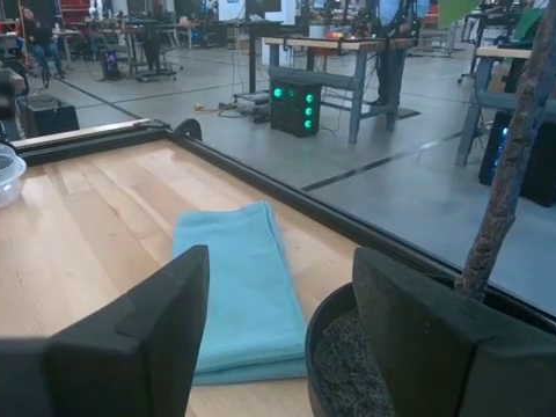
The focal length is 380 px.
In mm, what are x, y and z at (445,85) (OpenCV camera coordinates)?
(2203, -1633, 5090)

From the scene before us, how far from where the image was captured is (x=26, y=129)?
7.490ft

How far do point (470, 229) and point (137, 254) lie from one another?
2193 millimetres

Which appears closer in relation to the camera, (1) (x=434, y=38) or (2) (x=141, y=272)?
(2) (x=141, y=272)

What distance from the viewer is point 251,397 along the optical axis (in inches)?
9.93

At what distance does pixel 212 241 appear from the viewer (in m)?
0.407

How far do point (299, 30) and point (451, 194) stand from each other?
2002mm

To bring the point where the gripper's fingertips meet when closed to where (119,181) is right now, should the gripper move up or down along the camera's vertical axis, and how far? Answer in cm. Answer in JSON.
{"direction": "up", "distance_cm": 6.1}

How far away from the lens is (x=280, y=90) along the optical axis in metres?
3.598

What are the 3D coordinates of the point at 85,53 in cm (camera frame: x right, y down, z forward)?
(-249.6, -200.1, 464.2)

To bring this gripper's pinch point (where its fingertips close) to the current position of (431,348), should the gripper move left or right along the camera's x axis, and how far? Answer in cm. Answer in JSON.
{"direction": "right", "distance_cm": 2.5}

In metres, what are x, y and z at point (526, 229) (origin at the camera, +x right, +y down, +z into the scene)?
(1.416, 0.123, 2.231)

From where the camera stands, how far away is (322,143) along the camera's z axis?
3433mm

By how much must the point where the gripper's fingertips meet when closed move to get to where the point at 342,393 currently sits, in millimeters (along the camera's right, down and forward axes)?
(24, 59, 48)

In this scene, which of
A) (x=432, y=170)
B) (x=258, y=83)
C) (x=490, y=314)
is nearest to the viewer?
(x=490, y=314)

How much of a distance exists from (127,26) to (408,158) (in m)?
3.860

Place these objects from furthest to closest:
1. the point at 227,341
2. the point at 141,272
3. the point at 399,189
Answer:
the point at 399,189
the point at 141,272
the point at 227,341

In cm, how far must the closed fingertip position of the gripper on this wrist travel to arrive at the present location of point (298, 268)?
28.5

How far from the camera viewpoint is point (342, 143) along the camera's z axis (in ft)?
11.408

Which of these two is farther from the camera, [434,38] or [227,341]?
[434,38]

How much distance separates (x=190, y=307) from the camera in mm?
86

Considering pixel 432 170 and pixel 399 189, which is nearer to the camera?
pixel 399 189

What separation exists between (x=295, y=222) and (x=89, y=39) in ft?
17.247

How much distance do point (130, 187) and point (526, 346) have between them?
56.7 cm

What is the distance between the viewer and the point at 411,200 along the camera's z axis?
2507 millimetres

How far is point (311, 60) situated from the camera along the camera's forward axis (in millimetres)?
3495

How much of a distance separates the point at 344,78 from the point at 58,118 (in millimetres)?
2373
